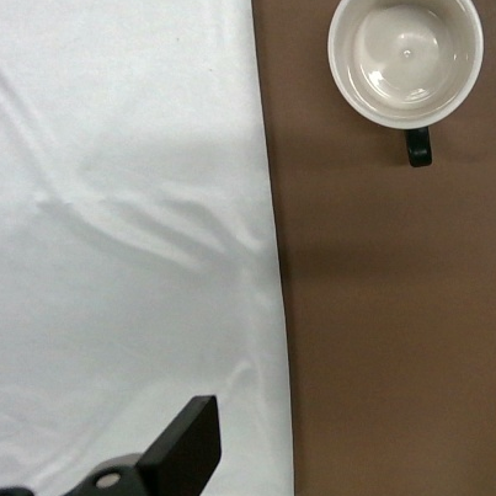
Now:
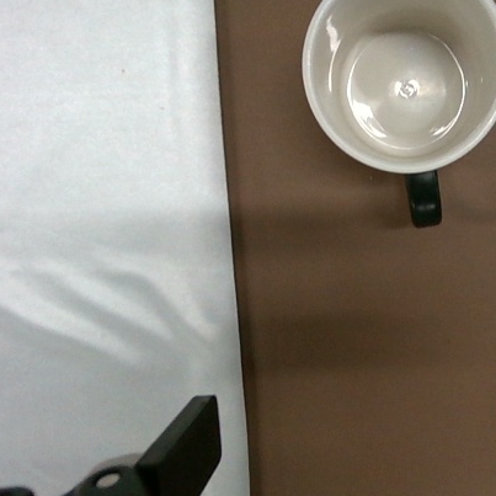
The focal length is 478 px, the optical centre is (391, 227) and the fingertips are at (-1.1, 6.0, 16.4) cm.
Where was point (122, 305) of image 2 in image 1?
[186, 226]
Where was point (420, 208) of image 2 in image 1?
[415, 153]
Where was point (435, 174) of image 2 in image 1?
[427, 129]
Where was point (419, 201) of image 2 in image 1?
[414, 148]
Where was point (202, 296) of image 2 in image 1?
[248, 219]
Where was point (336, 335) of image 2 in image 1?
[353, 251]
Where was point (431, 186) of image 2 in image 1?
[424, 137]
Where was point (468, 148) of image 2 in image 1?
[450, 110]
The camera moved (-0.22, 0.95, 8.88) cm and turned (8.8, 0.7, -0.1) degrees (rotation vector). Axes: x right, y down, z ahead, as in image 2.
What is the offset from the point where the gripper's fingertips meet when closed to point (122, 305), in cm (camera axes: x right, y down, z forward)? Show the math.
In image 1: (186, 226)
Lens distortion: small
Without the rotation = (186, 226) rotated by (-8.8, -0.7, 0.1) degrees = (177, 300)
Shift in x = 177 - 122 = 55 px
Pixels from centre = 177 - 391 = -214 px
Depth = (focal length · move right - pixels from centre · move ahead) / shift = (478 · (-0.22) - (-214) · 8.88) / 55 = (-105.16 - (-1900.32)) / 55 = 1795.16 / 55 = 32.6 cm
Right of the camera ≈ -18.5 cm
Down from the camera ≈ 5.4 cm
From the fingertips = (right, down, depth) - fingertips = (-18.5, 5.4, 32.6) - (-1.1, 6.0, 16.4) = (-17.4, -0.6, 16.2) cm
Between the fingers? no
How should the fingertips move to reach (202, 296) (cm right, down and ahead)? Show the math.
In image 1: (248, 219)
Lens distortion: small
Without the rotation = (248, 219) rotated by (-8.8, -0.7, 0.1) degrees = (240, 293)
Shift in x = 240 - 202 = 38 px
Pixels from centre = 240 - 391 = -151 px
Depth = (focal length · move right - pixels from centre · move ahead) / shift = (478 · (-0.22) - (-151) · 8.88) / 38 = (-105.16 - (-1340.88)) / 38 = 1235.72 / 38 = 32.5 cm
Right of the camera = (x - centre x) · depth / focal length = (202 - 391) · 32.5 / 478 = -12.9 cm
Down from the camera = (y - centre y) · depth / focal length = (296 - 227) · 32.5 / 478 = 4.7 cm
From the fingertips = (right, down, depth) - fingertips = (-12.9, 4.7, 32.5) - (-1.1, 6.0, 16.4) = (-11.8, -1.3, 16.1) cm
Between the fingers? no
